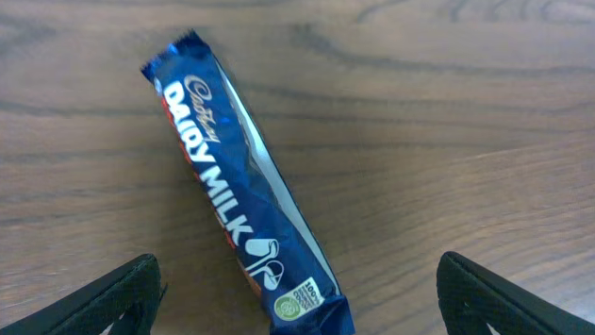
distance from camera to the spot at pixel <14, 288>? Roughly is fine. about 117 millimeters
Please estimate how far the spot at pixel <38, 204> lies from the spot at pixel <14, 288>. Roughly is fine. about 33 millimeters
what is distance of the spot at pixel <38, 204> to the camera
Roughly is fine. about 127 millimeters
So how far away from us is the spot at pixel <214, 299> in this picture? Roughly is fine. about 131 millimeters
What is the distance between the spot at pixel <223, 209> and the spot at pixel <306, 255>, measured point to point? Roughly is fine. about 38 millimeters
